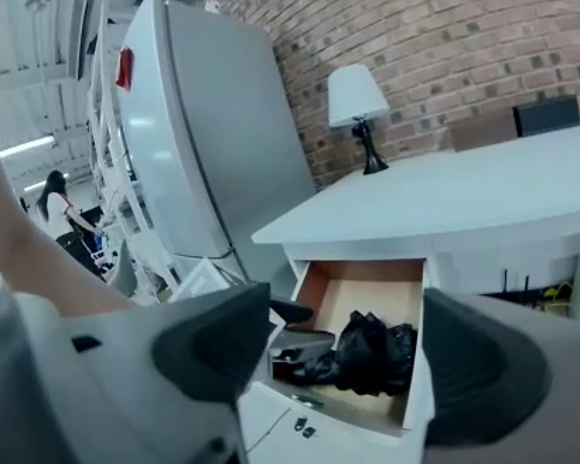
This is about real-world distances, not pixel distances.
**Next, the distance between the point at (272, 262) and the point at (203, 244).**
23.3 cm

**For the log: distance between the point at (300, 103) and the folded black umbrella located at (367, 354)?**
96.9 cm

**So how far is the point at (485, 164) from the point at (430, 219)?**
27.1 cm

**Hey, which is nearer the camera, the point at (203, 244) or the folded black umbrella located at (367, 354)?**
the folded black umbrella located at (367, 354)

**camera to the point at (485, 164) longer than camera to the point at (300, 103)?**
no

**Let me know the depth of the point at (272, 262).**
75.5 cm

